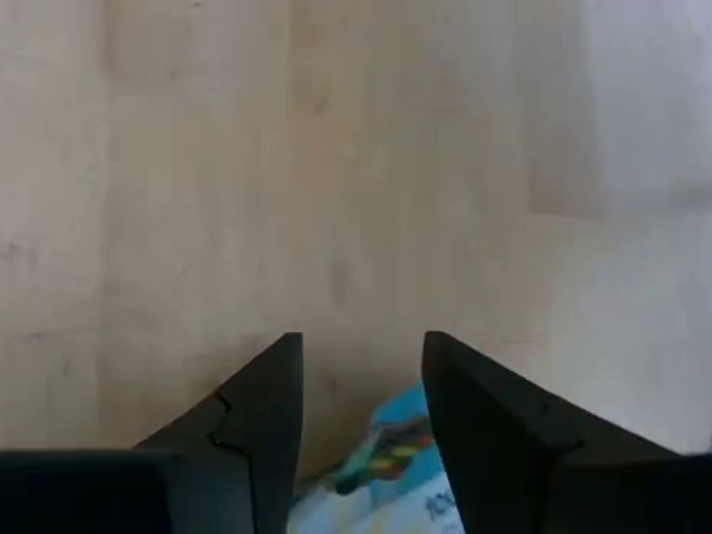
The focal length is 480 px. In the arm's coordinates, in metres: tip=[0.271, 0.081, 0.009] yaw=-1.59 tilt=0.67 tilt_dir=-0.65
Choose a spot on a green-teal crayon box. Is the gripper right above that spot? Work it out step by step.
Green-teal crayon box: pixel (390, 454)
Going straight down, the gripper lands at: (326, 350)
Offset right in the image ~ 0.008 m
Offset up in the image ~ -0.024 m
Image right, in the arm's axes = (cos(yaw), sin(yaw)) = (cos(-1.59), sin(-1.59)) = (-0.019, -1.000)
Image up, in the arm's axes = (-sin(yaw), cos(yaw)) = (1.000, -0.019)
Move = offset right * image right + offset up * image up = 0.008 * (-0.019, -1.000) + (-0.024) * (1.000, -0.019) = (-0.024, -0.008) m
New position = tip + move = (0.271, 0.081) + (-0.024, -0.008) = (0.247, 0.073) m
Distance to move = sqrt((-0.024)**2 + (-0.008)**2) = 0.025 m
Lined up (within 0.02 m)? 0.025 >= 0.02, so no
